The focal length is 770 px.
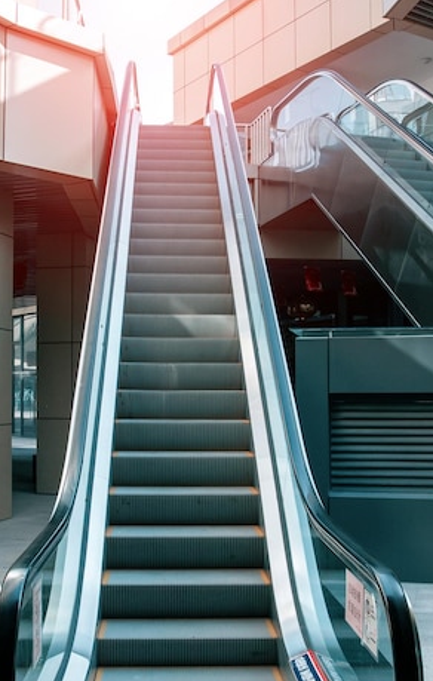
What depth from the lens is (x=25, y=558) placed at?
2.51 m

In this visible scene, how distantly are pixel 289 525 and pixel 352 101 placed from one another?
7.68 metres

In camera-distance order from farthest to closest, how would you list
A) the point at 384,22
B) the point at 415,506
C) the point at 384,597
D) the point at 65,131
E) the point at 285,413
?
1. the point at 384,22
2. the point at 65,131
3. the point at 415,506
4. the point at 285,413
5. the point at 384,597

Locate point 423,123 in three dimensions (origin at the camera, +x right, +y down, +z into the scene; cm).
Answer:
(258, -270, 974)

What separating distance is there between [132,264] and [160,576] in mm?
3522

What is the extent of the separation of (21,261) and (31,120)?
254 inches

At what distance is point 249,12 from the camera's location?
20705 millimetres

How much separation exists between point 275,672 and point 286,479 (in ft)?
3.23

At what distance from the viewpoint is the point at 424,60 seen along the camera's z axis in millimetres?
17625

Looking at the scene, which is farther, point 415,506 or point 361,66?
point 361,66

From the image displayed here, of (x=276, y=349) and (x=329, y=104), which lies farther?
(x=329, y=104)

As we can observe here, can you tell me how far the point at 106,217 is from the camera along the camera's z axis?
21.9 ft

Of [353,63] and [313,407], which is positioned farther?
[353,63]

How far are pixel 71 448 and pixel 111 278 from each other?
7.56 ft

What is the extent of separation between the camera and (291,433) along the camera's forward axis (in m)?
4.10

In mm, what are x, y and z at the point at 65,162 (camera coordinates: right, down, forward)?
(-1647, -1944, 8428)

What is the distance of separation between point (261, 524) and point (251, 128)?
12359mm

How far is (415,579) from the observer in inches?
211

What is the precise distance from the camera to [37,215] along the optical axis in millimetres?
10655

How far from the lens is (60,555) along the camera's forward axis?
10.7 ft

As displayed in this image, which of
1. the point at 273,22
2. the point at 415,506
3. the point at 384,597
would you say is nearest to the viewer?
the point at 384,597

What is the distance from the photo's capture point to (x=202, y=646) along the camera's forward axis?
3.55 meters

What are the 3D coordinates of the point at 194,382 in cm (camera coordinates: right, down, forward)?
(-15, 30, 550)
